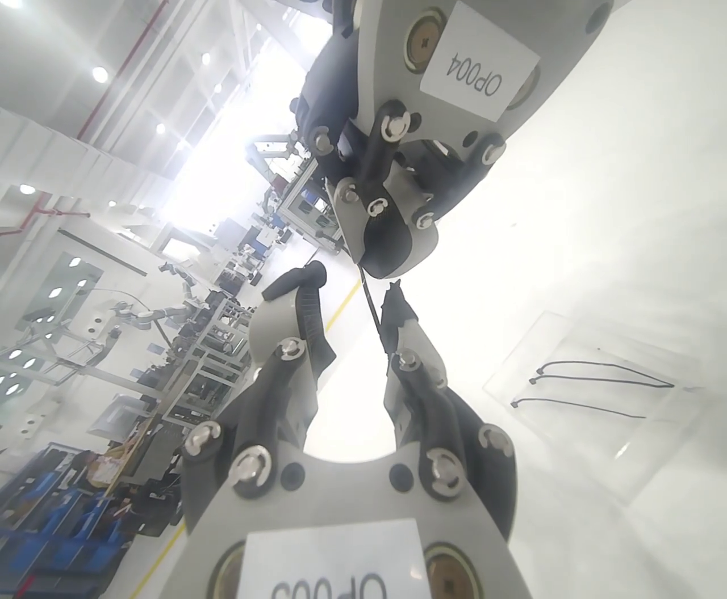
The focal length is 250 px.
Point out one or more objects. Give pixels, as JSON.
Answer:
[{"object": "clear tray", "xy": [568, 453]}]

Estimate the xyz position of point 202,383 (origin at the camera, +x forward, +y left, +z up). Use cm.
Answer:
(353.9, 205.8, -119.5)

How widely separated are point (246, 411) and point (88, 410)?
18.994 feet

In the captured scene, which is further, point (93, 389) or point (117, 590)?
point (93, 389)

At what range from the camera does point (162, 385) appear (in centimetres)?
354.4

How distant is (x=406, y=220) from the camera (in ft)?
0.388

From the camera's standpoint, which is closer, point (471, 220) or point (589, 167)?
point (589, 167)

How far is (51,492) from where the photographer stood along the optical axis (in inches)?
133.41

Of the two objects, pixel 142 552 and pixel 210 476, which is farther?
pixel 142 552

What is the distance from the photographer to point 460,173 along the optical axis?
4.13 inches

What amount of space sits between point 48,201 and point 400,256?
6409 millimetres

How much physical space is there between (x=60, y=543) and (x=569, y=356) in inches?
224.92

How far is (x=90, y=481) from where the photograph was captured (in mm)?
2648

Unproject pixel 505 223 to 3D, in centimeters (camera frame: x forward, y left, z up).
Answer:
(38.6, -23.7, 11.3)

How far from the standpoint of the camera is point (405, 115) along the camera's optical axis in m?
0.075

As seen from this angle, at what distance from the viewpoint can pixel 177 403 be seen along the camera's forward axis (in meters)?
3.383

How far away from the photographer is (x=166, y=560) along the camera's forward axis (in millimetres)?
2322

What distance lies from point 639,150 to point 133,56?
22.746 feet
